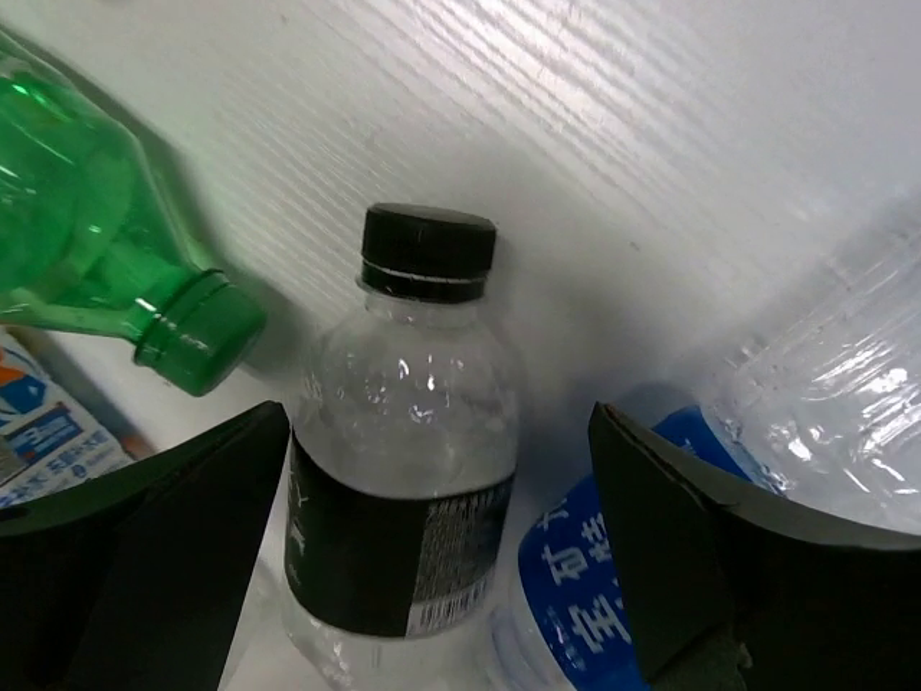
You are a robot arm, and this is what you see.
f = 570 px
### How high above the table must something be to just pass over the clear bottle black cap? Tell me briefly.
It reaches 1.6 inches.

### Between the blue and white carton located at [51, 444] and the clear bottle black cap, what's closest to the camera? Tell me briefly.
That's the clear bottle black cap.

